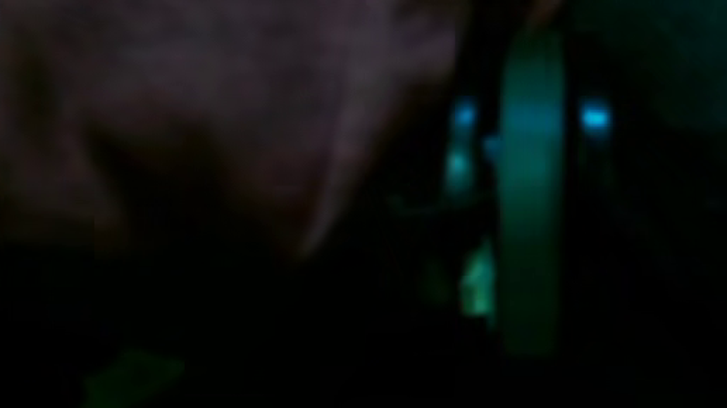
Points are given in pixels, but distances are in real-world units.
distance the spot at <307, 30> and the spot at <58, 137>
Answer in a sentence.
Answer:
From the spot at <307, 30> to the spot at <58, 137> it is 0.050 m.
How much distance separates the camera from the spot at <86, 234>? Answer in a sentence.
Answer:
The distance between the lens and the spot at <86, 234> is 0.157 m.
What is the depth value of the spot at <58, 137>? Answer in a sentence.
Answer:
The image puts the spot at <58, 137> at a depth of 0.146 m.
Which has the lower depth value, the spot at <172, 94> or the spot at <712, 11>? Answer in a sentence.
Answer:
The spot at <172, 94> and the spot at <712, 11> differ in depth, and the closer of them is the spot at <712, 11>.
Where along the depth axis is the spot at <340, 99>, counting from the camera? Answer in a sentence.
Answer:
From the lens, the spot at <340, 99> is about 0.124 m away.
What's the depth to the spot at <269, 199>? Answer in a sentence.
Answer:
The range from the camera to the spot at <269, 199> is 0.135 m.
